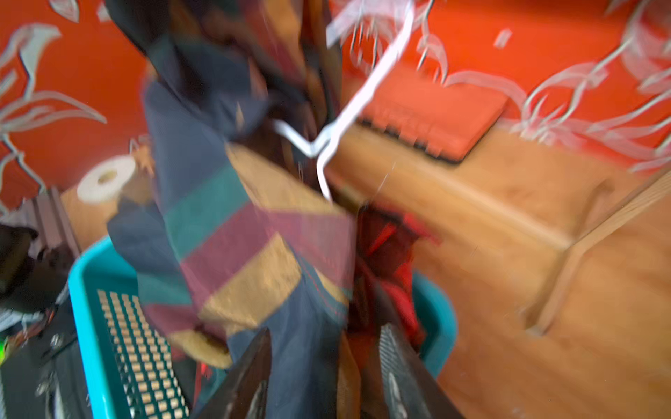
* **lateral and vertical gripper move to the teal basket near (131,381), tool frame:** Left: 18.3 centimeters, down: 14.6 centimeters.
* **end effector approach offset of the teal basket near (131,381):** 6.2 centimeters.
